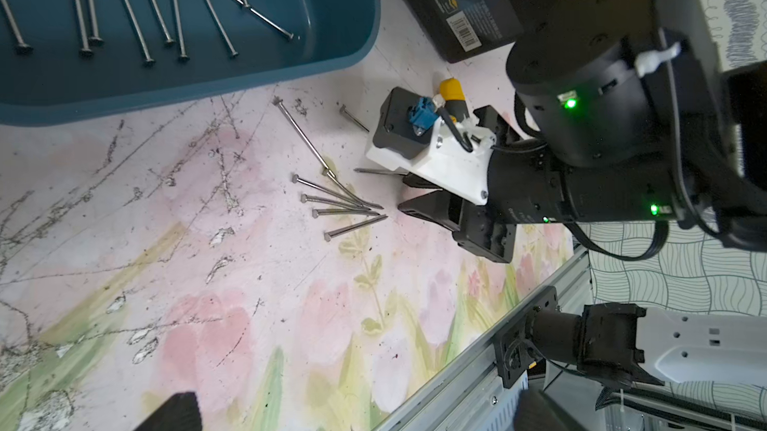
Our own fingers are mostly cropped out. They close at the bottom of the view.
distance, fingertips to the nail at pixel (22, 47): 21 cm
